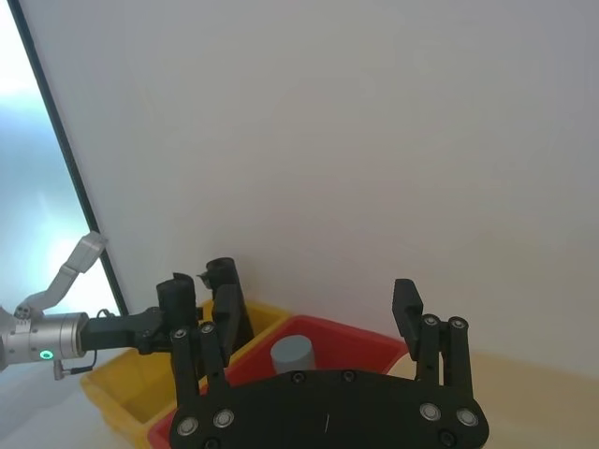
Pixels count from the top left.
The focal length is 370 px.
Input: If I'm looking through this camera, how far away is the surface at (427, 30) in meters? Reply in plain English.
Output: Approximately 0.307 metres.
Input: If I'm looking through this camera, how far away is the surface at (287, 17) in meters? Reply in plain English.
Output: Approximately 0.388 metres.
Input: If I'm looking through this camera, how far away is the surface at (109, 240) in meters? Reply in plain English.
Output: Approximately 0.898 metres.
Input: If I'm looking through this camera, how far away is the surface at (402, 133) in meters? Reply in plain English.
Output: Approximately 0.350 metres.
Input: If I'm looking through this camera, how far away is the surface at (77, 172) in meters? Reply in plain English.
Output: Approximately 0.865 metres.
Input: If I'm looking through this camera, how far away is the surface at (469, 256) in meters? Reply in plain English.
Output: Approximately 0.347 metres.
